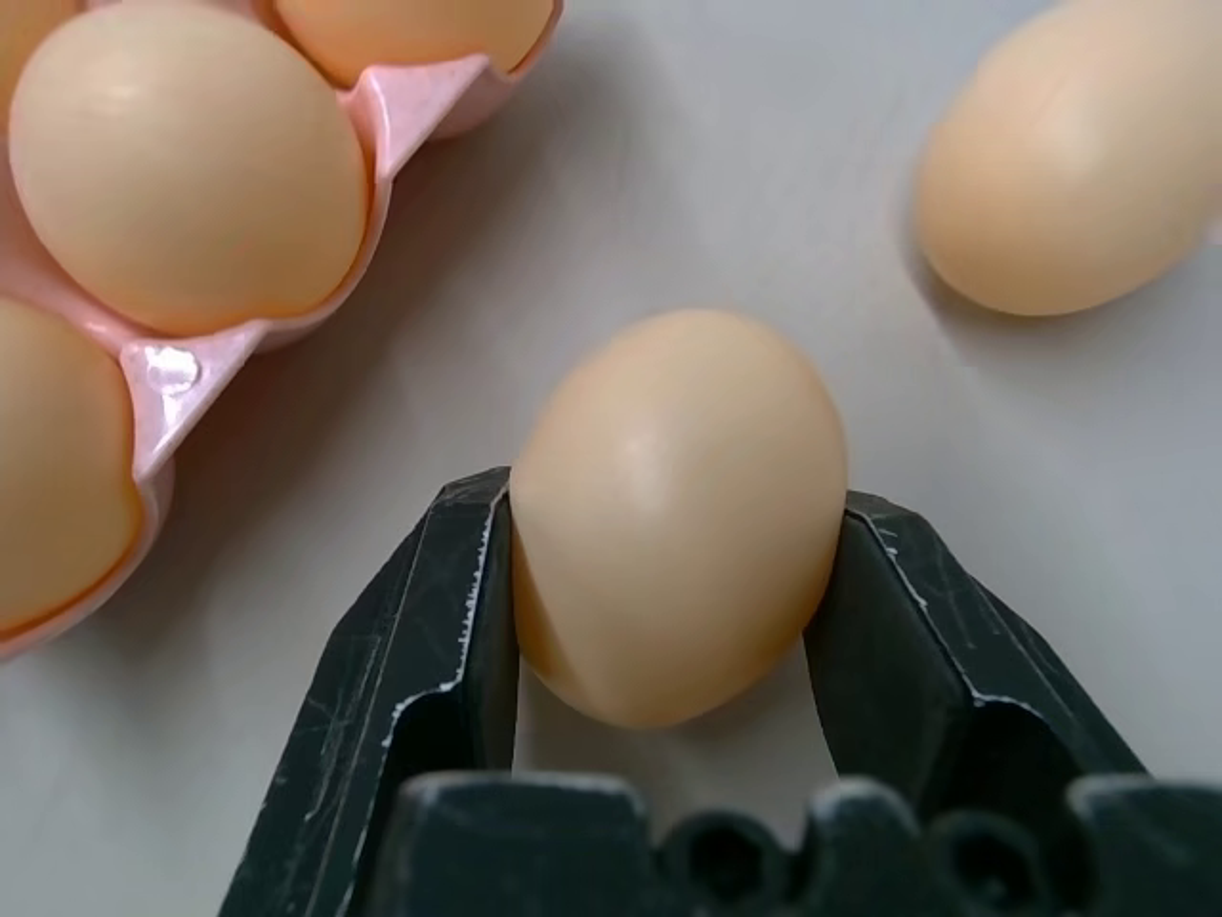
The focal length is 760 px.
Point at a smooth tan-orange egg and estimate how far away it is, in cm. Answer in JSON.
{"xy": [69, 501], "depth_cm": 7.8}
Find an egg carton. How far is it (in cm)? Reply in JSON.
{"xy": [401, 109], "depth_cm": 9.7}
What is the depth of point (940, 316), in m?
0.116
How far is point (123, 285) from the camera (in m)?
0.085
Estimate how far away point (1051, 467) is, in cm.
10.8
